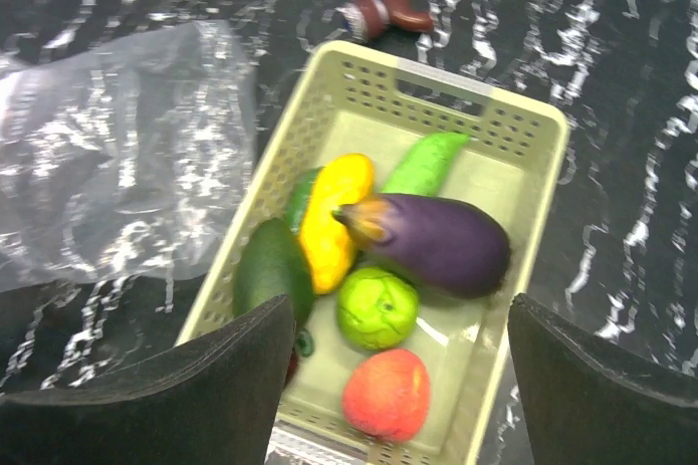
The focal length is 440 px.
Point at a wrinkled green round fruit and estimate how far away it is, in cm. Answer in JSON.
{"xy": [377, 300], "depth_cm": 32.8}
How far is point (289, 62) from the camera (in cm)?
42.0
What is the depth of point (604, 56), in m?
0.45
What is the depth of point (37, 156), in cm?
37.8
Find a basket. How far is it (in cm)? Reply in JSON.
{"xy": [353, 112], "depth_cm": 40.0}
